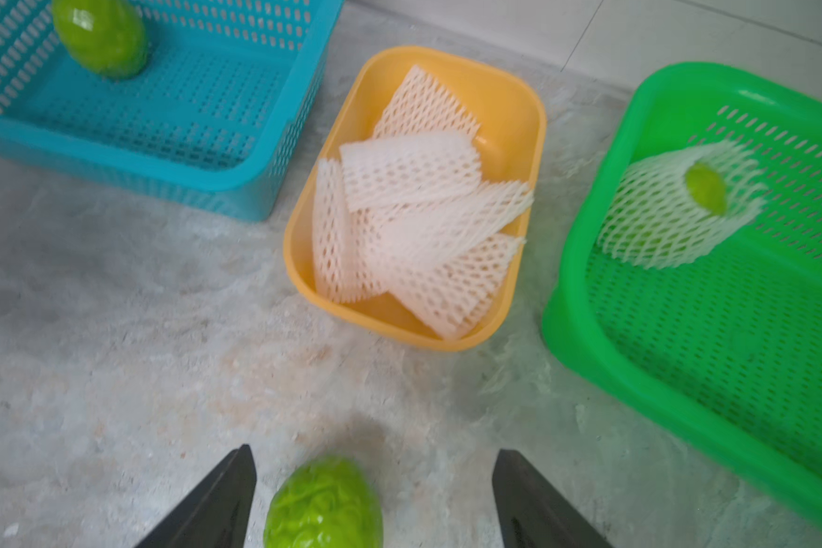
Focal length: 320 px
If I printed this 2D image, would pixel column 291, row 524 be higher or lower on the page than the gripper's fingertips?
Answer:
lower
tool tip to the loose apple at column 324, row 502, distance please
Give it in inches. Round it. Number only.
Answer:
4
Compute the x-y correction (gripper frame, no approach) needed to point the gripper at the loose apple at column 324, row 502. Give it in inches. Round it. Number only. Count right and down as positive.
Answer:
[-1, 4]
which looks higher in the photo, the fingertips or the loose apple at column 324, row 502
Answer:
the fingertips
